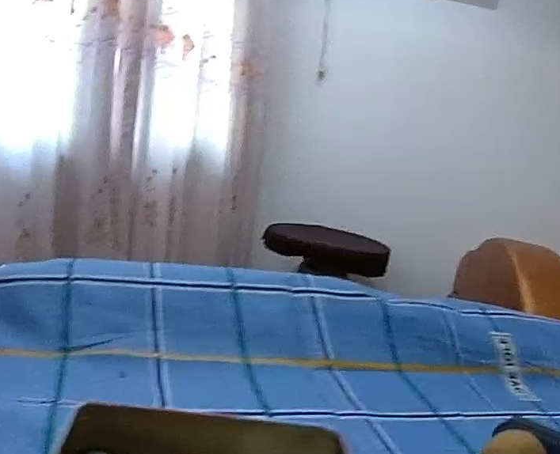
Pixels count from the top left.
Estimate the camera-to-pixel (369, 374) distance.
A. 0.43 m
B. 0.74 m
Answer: A. 0.43 m
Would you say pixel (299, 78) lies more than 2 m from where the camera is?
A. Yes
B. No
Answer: A. Yes
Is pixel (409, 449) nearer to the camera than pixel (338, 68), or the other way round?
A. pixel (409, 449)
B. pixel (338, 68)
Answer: A. pixel (409, 449)
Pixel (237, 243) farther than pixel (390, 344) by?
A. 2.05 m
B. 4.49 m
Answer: A. 2.05 m
